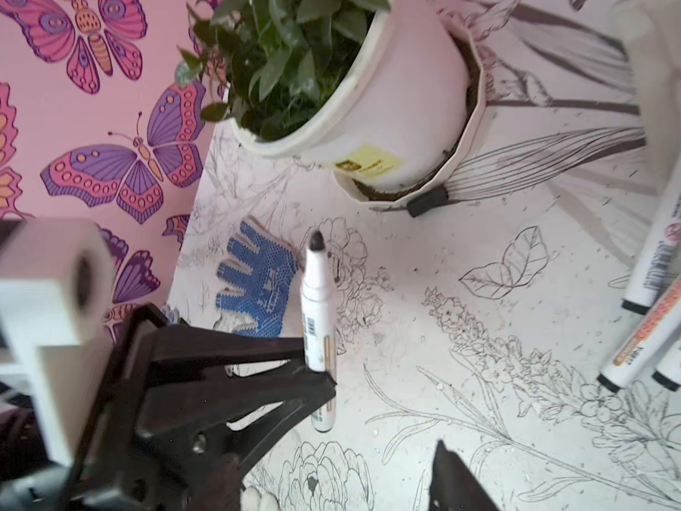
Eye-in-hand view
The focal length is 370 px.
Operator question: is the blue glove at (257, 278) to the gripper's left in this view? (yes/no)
Yes
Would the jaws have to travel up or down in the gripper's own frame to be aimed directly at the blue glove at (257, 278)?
Down
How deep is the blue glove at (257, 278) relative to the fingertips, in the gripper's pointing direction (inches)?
13.9 in
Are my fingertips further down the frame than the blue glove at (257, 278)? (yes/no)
Yes
